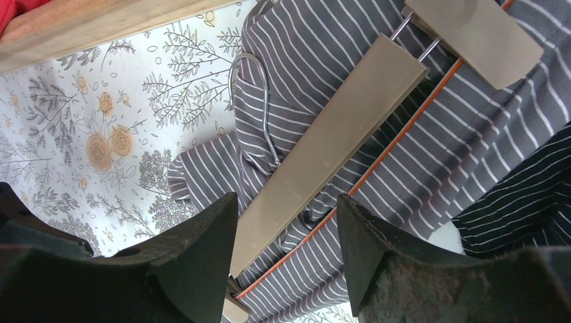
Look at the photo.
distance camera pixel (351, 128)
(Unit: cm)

Looks like 15.0cm.

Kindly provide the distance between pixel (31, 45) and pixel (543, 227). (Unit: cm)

38.3cm or so.

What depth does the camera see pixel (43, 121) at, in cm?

I'd estimate 33.3cm.

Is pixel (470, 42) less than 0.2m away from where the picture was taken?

yes

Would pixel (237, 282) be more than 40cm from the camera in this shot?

no

